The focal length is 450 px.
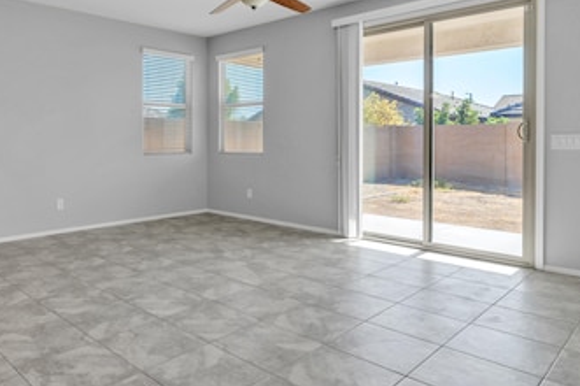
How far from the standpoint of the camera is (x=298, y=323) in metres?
2.88

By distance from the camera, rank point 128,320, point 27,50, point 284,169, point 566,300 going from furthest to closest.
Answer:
point 284,169 > point 27,50 > point 566,300 > point 128,320

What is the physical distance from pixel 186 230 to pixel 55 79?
2.36 meters

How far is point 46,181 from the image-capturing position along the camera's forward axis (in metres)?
4.75

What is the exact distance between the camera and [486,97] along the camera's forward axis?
14.4 feet

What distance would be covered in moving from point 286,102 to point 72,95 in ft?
8.70

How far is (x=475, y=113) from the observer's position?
4.47 m

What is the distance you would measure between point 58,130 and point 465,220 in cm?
444

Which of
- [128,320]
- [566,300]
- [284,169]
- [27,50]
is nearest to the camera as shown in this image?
[128,320]

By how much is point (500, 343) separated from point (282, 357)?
123cm

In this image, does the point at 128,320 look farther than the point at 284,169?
No

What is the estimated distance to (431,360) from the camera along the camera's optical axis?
2.54 m

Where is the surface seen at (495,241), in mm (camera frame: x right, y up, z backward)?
(1877, -416, -4752)

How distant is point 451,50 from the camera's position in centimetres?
454

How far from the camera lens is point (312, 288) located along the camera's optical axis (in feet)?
11.6

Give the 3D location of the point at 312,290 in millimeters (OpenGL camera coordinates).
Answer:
(126, -699, -3500)

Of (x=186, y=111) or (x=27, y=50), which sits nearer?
(x=27, y=50)

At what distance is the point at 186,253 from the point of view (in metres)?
4.35

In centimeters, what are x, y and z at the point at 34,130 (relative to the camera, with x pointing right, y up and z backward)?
(-289, 69, -457)

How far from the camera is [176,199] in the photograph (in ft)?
20.7

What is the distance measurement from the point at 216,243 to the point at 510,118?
3.02 m

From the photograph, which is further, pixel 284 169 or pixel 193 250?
pixel 284 169

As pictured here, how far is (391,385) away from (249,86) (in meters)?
4.65
